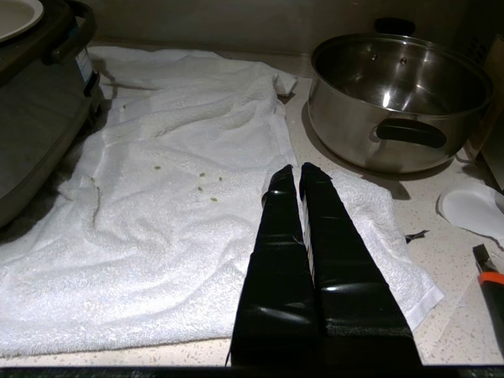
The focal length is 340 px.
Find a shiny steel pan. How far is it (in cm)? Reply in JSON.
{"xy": [399, 99], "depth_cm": 57.6}
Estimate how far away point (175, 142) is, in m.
0.499
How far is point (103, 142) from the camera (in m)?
0.479
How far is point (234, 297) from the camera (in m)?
0.327
